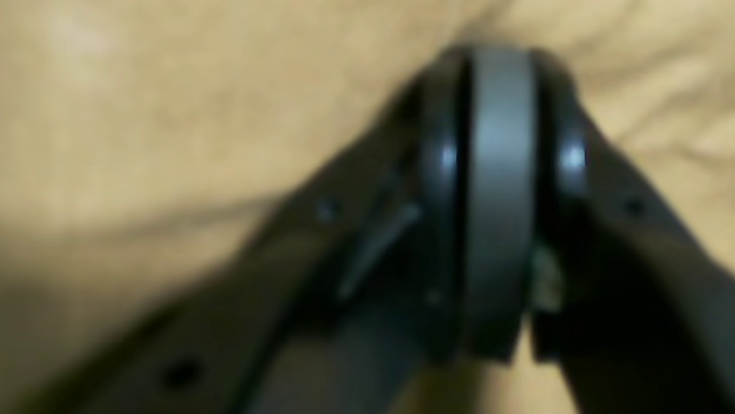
The depth gap between the point at (338, 275) and the farther point at (280, 175) is 2 cm.
The scene depth at the point at (440, 92) is 10 cm.
From where the picture was taken, the point at (101, 217) is about 10 cm away.
Judging by eye, the point at (491, 66) is 10 cm from the camera.
The range from the camera to the point at (41, 365) is 10 cm.
Looking through the camera, the point at (377, 19) is about 10 cm away.
